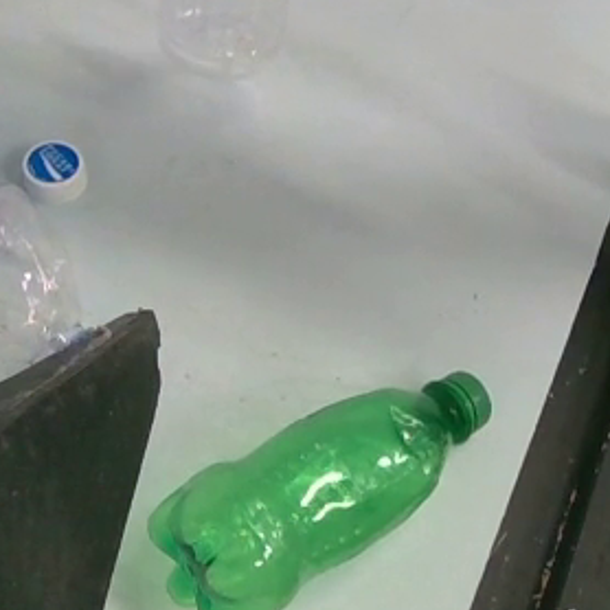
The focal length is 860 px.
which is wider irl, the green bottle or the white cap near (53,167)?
The green bottle

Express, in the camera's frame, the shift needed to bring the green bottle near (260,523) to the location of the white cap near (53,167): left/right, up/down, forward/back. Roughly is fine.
Left by 125 millimetres, up by 141 millimetres and forward by 111 millimetres

